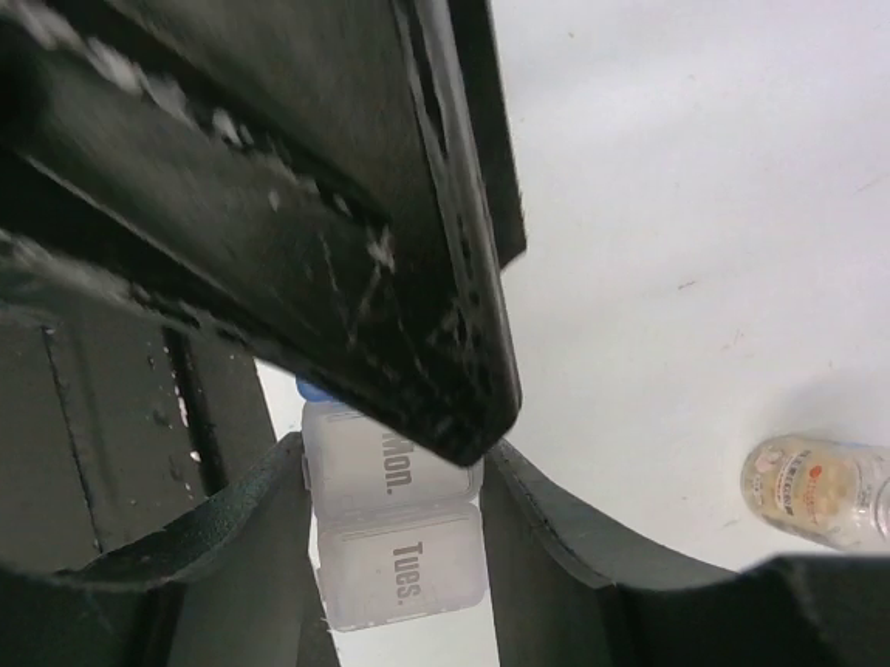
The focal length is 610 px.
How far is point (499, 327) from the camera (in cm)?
7.9
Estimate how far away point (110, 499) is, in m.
0.313
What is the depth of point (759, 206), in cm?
33.1
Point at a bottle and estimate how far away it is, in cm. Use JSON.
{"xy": [822, 491], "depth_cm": 26.8}
